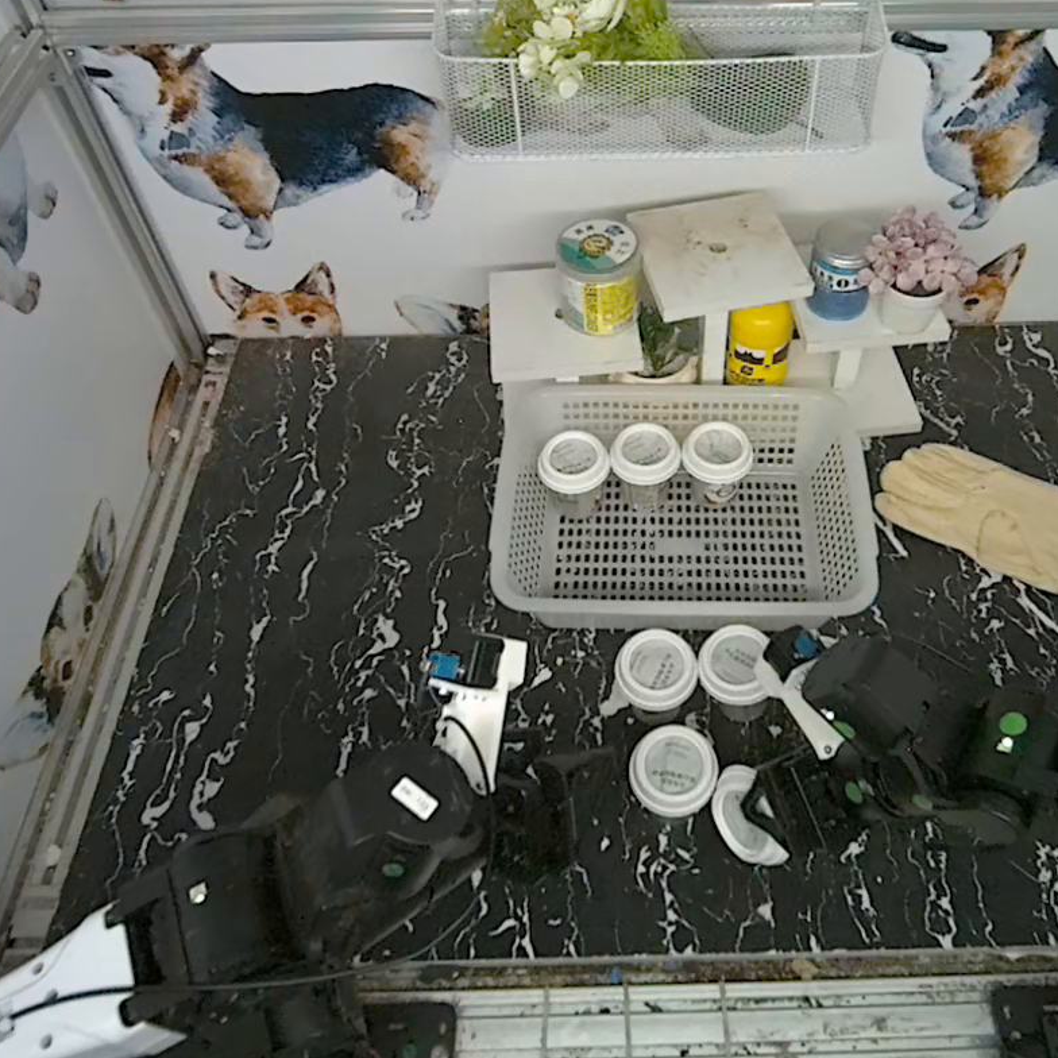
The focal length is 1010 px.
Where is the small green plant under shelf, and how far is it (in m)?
(668, 346), 1.119 m
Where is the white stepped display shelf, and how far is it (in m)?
(701, 262), 0.987 m
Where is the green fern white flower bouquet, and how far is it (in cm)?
(579, 6), 80.2 cm
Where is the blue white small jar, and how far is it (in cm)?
(838, 290), 99.8 cm
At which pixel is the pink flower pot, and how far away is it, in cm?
(911, 262), 94.3 cm
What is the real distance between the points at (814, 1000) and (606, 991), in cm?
16.3
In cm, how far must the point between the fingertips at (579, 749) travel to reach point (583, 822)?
7.0
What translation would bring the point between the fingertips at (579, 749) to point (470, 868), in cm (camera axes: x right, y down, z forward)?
-5.7, 3.2, -11.2
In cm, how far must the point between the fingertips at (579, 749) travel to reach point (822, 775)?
17.3
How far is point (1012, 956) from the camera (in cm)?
81.9
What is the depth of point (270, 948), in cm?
49.2
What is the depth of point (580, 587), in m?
1.01
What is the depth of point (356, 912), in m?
0.51
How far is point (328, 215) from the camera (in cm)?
113.6
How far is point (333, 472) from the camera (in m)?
1.12
